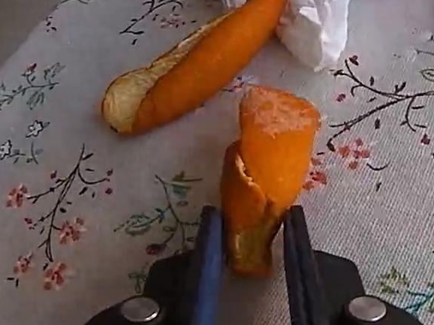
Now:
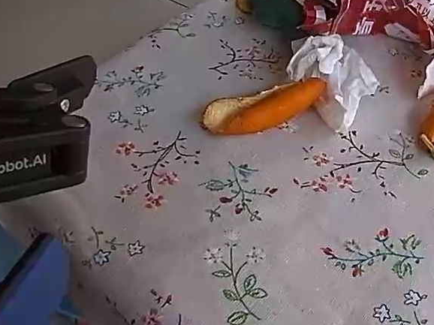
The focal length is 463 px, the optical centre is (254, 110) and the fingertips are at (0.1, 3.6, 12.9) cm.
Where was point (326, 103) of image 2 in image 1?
[292, 26]
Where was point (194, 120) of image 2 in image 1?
[99, 121]
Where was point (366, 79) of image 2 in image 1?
out of view
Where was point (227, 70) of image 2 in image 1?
[144, 27]
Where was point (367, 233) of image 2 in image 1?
[417, 244]
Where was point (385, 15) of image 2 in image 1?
out of view
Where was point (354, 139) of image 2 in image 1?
[357, 70]
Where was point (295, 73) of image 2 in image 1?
out of view
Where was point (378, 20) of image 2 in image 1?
out of view
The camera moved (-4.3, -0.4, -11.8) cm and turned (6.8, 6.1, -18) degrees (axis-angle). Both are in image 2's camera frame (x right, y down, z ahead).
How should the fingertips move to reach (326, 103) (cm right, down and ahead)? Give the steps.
Match in image 1: (292, 26)
Lens distortion: small
Corrected for the turn = (292, 26) rotated by (-6.8, -6.1, 18) degrees = (258, 89)
Parallax in x = 258 − 326 = -68 px
Pixels from centre = 258 − 254 = 4 px
Depth = (focal length × move right − pixels from centre × move ahead) / parallax = (463 × (-4.3) − 4 × (-11.8)) / (-68) = (-1990.9 − (-47.2)) / (-68) = -1943.7 / (-68) = 28.6 cm
Right of the camera = (x − centre x) × depth / focal length = (326 − 254) × 28.6 / 463 = 4.4 cm
Down from the camera = (y − centre y) × depth / focal length = (103 − 110) × 28.6 / 463 = -0.4 cm
From the fingertips = (right, down, depth) − fingertips = (4.4, -0.4, 28.6) − (0.1, 3.6, 12.9) = (4.3, -4.0, 15.7) cm
If I closed now, would that point be between the fingertips? no
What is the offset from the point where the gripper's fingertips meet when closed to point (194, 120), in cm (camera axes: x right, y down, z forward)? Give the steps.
Match in image 1: (99, 121)
Lens distortion: small
Corrected for the turn = (99, 121) rotated by (-6.8, -6.1, 18) degrees = (38, 118)
Parallax in x = 38 − 194 = -156 px
Pixels from centre = 38 − 254 = -216 px
Depth = (focal length × move right − pixels from centre × move ahead) / parallax = (463 × (-4.3) − (-216) × (-11.8)) / (-156) = (-1990.9 − 2548.8) / (-156) = -4539.7 / (-156) = 29.1 cm
Right of the camera = (x − centre x) × depth / focal length = (194 − 254) × 29.1 / 463 = -3.8 cm
Down from the camera = (y − centre y) × depth / focal length = (120 − 110) × 29.1 / 463 = 0.6 cm
From the fingertips = (right, down, depth) − fingertips = (-3.8, 0.6, 29.1) − (0.1, 3.6, 12.9) = (-3.9, -3.0, 16.2) cm
If I closed now, would that point be between the fingertips? no
